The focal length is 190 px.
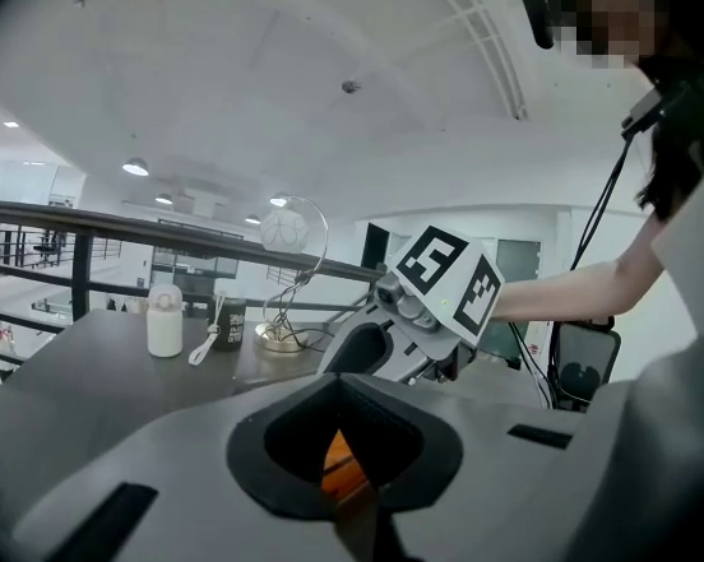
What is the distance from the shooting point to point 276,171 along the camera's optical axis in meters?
3.87

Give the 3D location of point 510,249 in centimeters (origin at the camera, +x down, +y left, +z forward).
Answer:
(-55.7, -280.5, 287.8)

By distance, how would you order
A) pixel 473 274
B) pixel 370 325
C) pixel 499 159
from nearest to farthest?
pixel 473 274, pixel 370 325, pixel 499 159

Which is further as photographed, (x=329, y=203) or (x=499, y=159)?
(x=329, y=203)

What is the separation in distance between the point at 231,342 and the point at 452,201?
2655 mm

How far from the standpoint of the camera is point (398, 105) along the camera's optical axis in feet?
6.85

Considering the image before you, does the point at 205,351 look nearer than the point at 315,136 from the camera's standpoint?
Yes

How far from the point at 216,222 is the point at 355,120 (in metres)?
4.71

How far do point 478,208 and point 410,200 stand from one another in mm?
956

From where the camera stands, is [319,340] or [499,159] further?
[499,159]

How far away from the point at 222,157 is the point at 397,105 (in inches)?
142.44

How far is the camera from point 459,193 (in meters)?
2.14

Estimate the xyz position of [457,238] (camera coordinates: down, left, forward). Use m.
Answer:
(-0.034, -0.087, 0.147)

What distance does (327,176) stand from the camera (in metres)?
3.96

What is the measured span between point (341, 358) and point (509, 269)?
12.687 feet

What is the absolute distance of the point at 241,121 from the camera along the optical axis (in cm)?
244.7

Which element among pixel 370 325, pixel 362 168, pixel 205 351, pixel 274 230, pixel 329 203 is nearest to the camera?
pixel 370 325

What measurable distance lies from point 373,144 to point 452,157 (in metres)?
1.49

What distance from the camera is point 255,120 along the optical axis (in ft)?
8.10

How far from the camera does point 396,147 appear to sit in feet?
9.13

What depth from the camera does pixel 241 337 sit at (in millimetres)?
387

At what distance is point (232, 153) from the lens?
317.4 centimetres

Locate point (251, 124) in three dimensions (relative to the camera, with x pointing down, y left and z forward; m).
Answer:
(-2.749, 1.697, 2.539)
